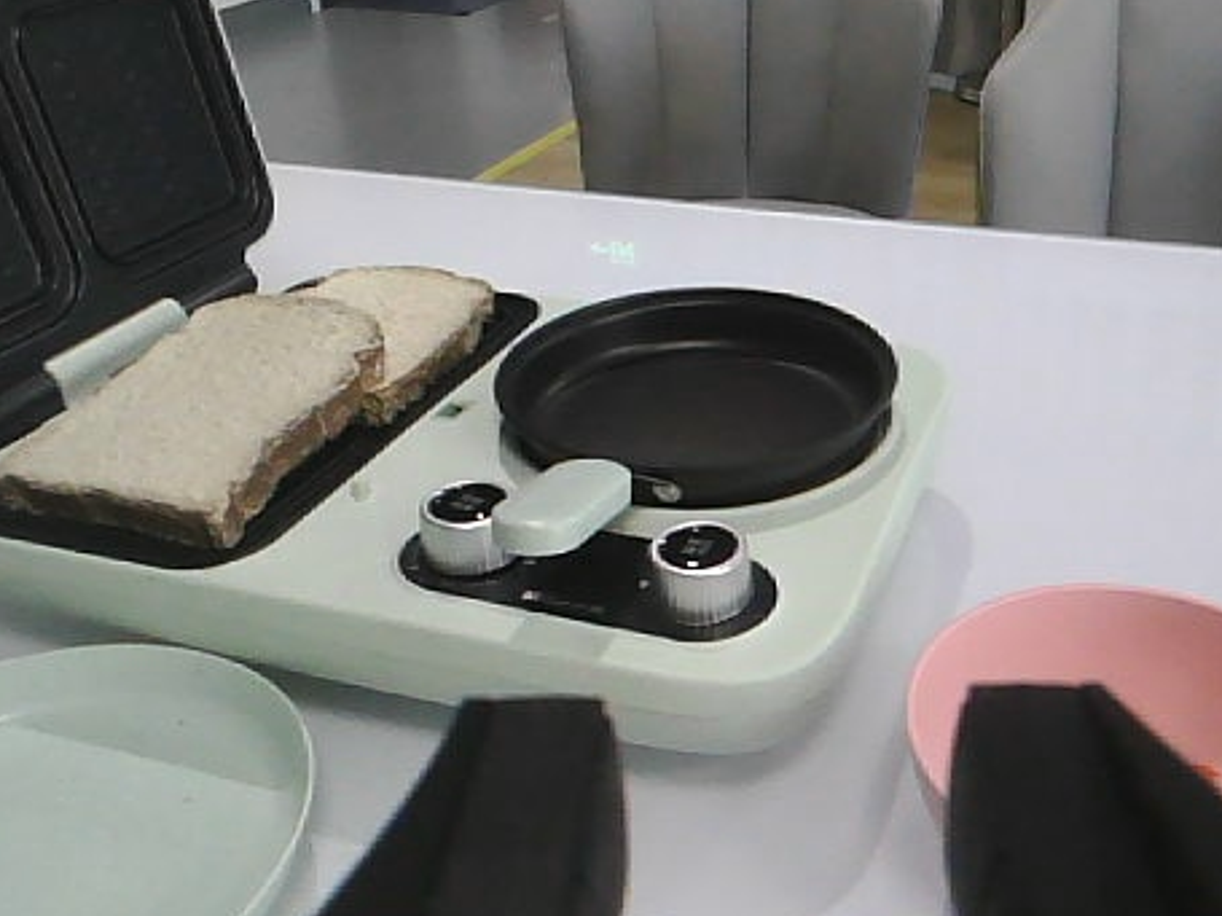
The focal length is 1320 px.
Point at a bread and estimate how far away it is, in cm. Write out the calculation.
Location: (186, 441)
Opposite edges: (90, 519), (370, 316)
Size in the image = sqrt((370 - 90)^2 + (519 - 316)^2) = 346 px
Physical size: about 13.2 cm
Distance from the camera = focal length * physical size / size in the image = 1320 * 13.2 / 346 = 50.4 cm
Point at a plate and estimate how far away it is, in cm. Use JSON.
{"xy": [103, 793], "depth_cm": 43.6}
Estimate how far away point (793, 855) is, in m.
0.415
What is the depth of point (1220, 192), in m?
1.279
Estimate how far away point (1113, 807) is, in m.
0.090
